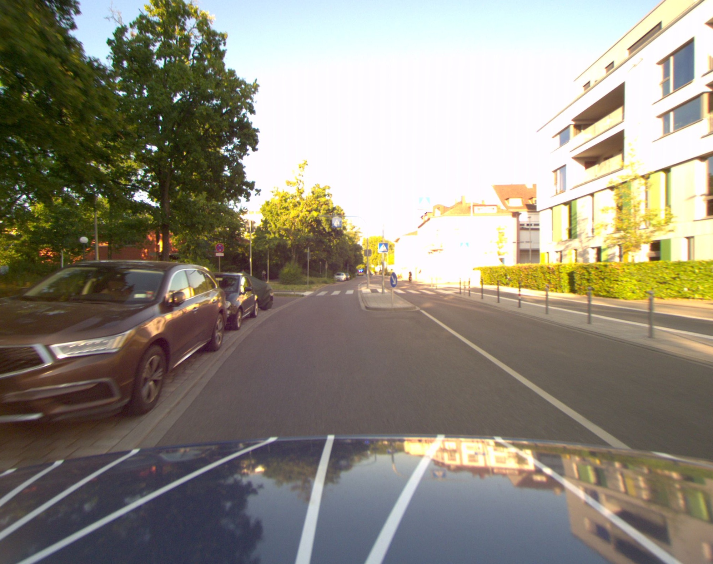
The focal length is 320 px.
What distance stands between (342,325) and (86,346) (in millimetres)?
7596

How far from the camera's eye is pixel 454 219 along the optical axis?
47371 millimetres

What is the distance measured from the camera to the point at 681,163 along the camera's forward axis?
57.0 feet

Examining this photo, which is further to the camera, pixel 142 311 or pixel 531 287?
pixel 531 287

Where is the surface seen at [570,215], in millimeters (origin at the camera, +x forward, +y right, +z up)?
(27039, 16719, 5308)

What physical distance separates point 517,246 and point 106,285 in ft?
166

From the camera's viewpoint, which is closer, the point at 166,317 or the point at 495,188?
the point at 166,317

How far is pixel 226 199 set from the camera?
14414 mm

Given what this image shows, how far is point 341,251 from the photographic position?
59761 mm

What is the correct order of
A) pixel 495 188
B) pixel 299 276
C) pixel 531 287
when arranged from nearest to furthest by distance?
pixel 531 287 < pixel 299 276 < pixel 495 188

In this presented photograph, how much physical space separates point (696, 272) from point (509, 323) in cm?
1033

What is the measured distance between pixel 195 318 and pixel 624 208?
25.2 m

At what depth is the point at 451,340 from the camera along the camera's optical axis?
7.85 meters

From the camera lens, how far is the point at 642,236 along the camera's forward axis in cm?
1652

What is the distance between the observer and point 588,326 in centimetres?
963

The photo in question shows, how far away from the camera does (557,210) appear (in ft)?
91.1

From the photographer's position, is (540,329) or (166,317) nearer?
(166,317)

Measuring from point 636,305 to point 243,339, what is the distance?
17184 millimetres

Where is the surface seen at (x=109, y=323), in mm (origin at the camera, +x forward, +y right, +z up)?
(3334, -2693, -448)

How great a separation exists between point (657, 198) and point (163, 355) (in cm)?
2446

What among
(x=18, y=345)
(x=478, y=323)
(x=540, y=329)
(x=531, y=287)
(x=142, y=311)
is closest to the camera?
(x=18, y=345)

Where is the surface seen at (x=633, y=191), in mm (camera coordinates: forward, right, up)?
(17181, 13613, 4496)

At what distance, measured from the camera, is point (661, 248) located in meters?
18.7
